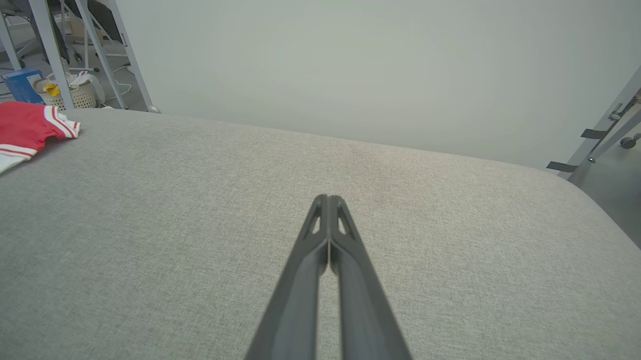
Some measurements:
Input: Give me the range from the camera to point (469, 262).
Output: 242 mm
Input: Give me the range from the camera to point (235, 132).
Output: 414 mm
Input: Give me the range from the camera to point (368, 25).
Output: 473 mm
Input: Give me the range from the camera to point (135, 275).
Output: 205 mm
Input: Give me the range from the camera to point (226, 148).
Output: 359 mm
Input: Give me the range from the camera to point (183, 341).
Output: 171 mm
